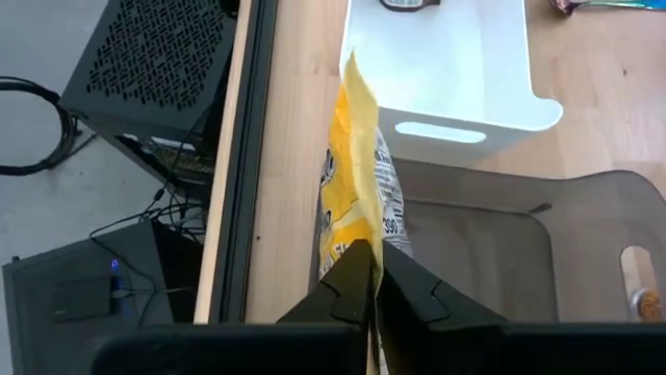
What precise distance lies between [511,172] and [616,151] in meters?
0.104

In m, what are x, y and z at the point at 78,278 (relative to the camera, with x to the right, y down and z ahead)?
(-0.420, 0.143, 0.545)

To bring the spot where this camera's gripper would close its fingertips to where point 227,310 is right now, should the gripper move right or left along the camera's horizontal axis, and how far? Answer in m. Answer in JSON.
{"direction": "left", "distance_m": 0.078}

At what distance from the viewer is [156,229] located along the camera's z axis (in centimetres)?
59.3

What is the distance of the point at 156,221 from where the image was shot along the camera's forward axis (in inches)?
23.70

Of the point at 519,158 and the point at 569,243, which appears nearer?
the point at 569,243

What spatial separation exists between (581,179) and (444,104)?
0.121 m

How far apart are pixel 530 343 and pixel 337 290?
4.1cm

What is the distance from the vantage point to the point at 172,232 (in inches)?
25.09

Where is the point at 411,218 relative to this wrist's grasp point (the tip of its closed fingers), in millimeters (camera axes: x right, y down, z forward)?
(47, 2, 146)

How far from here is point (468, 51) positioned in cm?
30.3

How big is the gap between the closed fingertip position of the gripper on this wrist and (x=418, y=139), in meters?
0.127

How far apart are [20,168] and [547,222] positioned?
1.354m

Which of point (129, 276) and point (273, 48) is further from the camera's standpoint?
point (129, 276)

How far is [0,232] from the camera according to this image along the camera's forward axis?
1.010 metres

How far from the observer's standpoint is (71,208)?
105.0 centimetres

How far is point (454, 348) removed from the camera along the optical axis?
4.8 centimetres

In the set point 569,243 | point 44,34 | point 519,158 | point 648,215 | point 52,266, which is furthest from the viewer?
point 44,34

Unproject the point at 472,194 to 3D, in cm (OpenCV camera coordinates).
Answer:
(10.3, 0.2, 25.3)

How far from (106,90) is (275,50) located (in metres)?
0.434

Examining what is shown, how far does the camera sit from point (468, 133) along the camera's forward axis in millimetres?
213

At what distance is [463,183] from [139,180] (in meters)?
1.118

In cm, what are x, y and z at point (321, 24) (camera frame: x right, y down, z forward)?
(-1.3, -14.7, 29.8)

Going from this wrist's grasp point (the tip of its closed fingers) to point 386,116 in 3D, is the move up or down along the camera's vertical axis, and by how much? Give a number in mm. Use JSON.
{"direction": "up", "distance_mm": 62}

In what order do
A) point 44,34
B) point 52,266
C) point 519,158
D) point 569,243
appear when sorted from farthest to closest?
1. point 44,34
2. point 52,266
3. point 519,158
4. point 569,243

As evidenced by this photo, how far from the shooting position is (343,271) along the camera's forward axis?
8.0cm

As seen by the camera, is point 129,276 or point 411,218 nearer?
point 411,218
